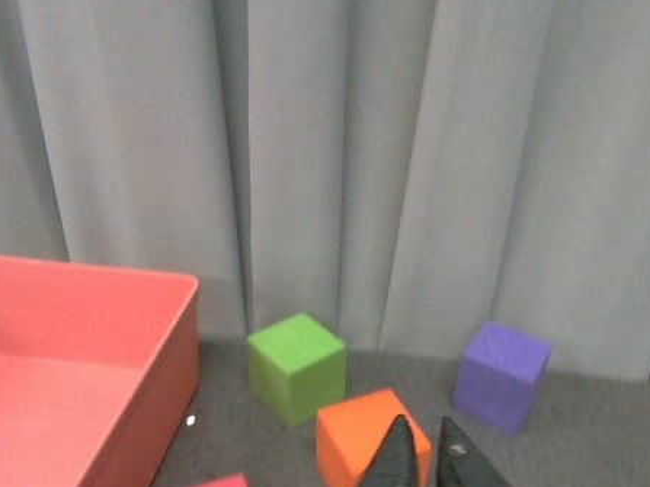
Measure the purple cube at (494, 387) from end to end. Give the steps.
True size ≈ 8.2 cm
Edge pixels: (482, 419), (516, 331)
Apparent size = √((516 - 482)² + (419 - 331)²) = 94 px
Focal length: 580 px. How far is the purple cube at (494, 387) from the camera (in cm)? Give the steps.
Distance from the camera = focal length × true size / apparent size = 580 × 8.2 / 94 = 50.6 cm
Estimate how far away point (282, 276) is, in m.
0.537
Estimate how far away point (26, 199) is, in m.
0.532
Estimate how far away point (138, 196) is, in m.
0.504
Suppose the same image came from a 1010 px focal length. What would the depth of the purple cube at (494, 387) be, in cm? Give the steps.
Distance from the camera = focal length × true size / apparent size = 1010 × 8.2 / 94 = 88.1 cm
